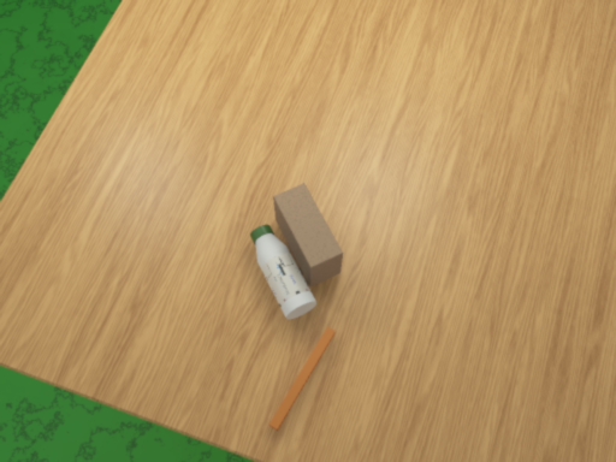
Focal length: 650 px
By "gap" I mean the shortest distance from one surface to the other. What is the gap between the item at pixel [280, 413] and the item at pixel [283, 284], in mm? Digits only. 31
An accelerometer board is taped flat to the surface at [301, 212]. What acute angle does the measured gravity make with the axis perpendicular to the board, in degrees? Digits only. 0
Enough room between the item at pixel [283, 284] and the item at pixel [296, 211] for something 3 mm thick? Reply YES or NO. YES
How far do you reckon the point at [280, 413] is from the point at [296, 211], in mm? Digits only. 249
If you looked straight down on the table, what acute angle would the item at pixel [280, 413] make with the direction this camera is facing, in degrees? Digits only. 30
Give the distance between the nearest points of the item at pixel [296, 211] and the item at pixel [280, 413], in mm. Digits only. 61
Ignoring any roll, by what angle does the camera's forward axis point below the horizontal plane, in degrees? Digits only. 66
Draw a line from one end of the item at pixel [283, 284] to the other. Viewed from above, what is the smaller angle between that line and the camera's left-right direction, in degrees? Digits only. 63
